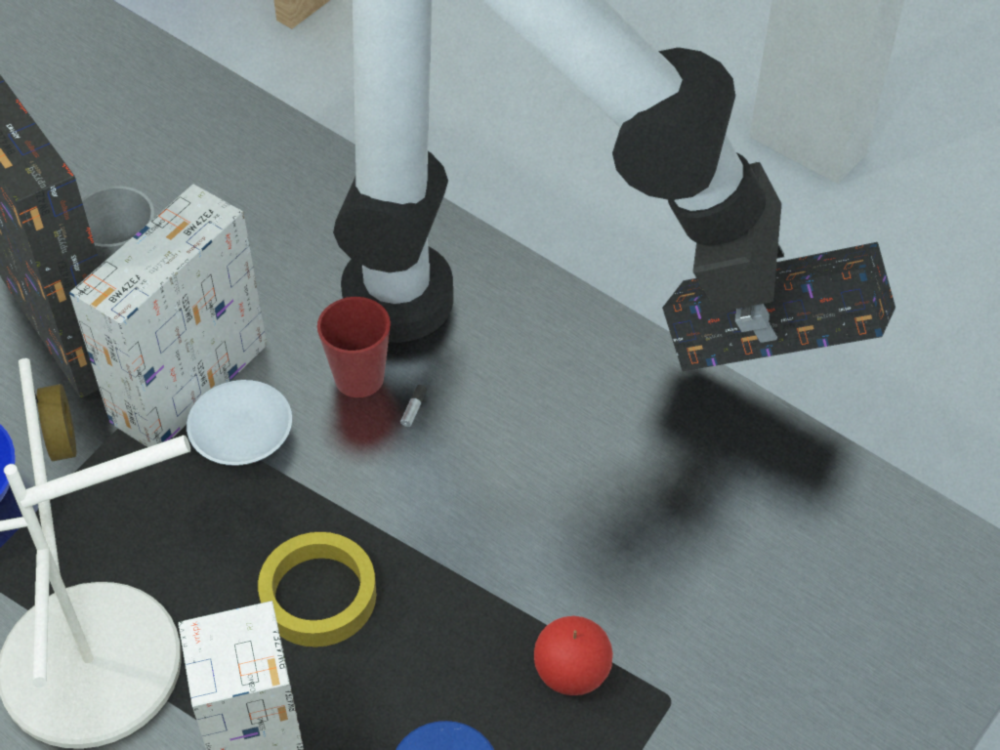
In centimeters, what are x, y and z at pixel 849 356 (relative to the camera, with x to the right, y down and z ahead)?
(50.7, -2.6, 240.8)

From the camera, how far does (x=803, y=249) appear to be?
8.319 ft

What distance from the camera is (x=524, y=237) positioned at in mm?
2549

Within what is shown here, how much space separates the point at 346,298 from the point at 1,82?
0.358 m

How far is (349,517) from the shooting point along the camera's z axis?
4.890 ft

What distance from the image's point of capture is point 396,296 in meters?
1.590

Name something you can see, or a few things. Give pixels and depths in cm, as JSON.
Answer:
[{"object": "battery", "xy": [413, 405], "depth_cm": 155.4}, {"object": "bowl", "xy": [239, 422], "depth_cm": 155.0}]

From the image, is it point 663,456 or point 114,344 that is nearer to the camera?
point 114,344

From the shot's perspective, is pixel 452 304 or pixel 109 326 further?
pixel 452 304

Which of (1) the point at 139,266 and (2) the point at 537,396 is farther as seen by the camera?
(2) the point at 537,396

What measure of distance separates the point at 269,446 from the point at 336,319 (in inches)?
5.27

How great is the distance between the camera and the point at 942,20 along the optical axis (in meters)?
2.858

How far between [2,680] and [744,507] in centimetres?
65.9

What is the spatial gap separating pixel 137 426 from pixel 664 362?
50.1 cm

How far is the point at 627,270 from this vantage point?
2510 millimetres

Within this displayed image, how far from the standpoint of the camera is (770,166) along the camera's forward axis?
2.644 metres

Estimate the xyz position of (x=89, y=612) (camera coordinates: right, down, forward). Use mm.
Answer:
(-350, 203, 1415)

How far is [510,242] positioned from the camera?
66.68 inches
